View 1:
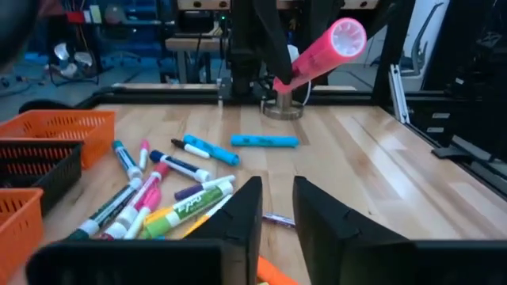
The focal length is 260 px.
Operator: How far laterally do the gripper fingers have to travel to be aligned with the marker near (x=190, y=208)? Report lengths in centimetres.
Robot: 8.7 centimetres to the left.
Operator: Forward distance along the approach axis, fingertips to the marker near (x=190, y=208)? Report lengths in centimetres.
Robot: Roughly 16.1 centimetres.
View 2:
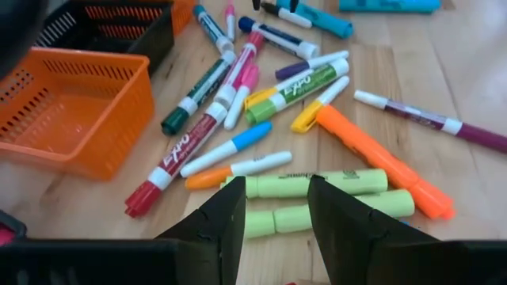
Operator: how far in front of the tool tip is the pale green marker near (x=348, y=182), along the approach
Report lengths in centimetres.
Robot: It's 6.5 centimetres.
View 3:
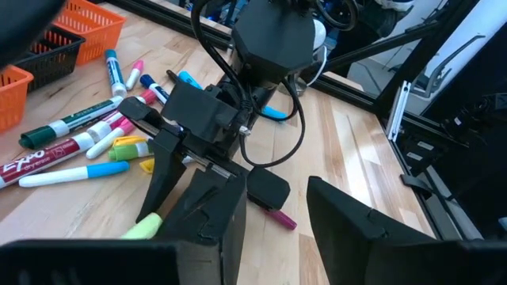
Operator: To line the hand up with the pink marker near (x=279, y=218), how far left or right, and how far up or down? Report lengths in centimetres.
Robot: I'd say 1.7 centimetres to the right and 12.6 centimetres down.
